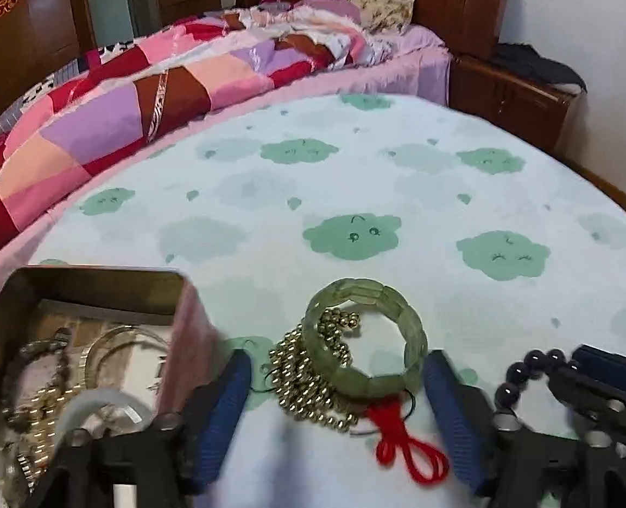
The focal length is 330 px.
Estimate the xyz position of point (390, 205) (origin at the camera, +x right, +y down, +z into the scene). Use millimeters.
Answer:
(56, -36, 240)

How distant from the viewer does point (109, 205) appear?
0.862 feet

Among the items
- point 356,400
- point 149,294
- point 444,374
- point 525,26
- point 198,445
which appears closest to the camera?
point 198,445

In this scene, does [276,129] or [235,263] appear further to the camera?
[276,129]

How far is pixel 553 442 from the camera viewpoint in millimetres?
58

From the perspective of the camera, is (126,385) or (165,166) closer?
(126,385)

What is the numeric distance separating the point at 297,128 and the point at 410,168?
12.6 cm

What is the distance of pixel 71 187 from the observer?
1.863 ft

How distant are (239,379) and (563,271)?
21.6 cm

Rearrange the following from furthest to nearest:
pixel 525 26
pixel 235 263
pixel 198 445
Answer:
pixel 525 26
pixel 235 263
pixel 198 445

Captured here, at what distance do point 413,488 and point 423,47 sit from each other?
148.5 centimetres

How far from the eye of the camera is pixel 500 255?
0.657 ft

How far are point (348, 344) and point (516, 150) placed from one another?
0.268 m

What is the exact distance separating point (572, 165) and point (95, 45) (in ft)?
10.860

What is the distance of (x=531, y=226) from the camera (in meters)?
0.215

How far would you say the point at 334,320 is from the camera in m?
0.176

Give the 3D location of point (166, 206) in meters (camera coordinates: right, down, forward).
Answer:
(-0.122, -0.040, 0.258)

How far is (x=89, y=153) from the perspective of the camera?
0.584 m

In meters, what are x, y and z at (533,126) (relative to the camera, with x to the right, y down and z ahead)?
(0.837, -0.506, 1.013)

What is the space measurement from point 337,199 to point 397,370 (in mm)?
137

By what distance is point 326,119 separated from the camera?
0.335m

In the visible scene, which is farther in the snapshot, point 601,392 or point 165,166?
point 165,166

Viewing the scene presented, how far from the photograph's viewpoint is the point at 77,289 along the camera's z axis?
17.1 cm
